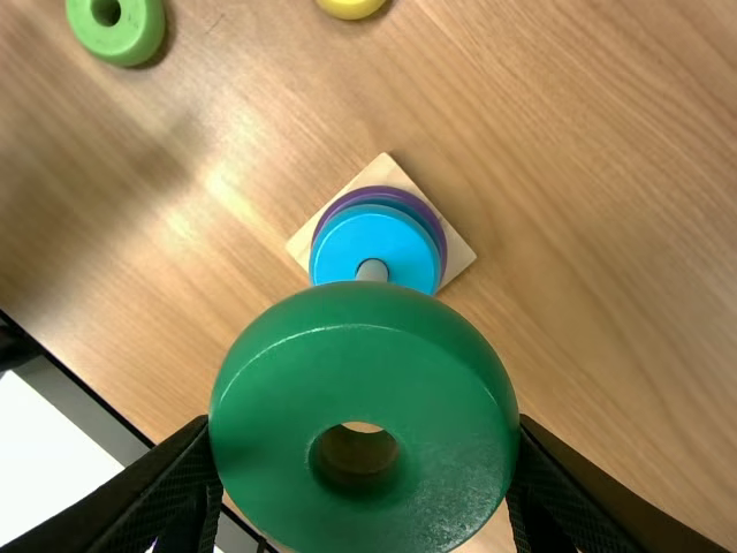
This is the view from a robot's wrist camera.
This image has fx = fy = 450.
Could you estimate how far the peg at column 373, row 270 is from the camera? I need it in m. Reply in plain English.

The distance between the lens and the peg at column 373, row 270 is 0.199m.

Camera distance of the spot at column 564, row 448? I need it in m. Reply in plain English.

The spot at column 564, row 448 appears at a camera distance of 0.074m.

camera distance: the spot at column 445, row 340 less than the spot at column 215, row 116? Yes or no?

Yes

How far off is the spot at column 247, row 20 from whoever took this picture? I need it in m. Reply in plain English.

The spot at column 247, row 20 appears at a camera distance of 0.262m.

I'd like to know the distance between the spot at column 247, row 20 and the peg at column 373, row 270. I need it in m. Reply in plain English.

A string stretched from the spot at column 247, row 20 to the peg at column 373, row 270 would measure 0.177m.

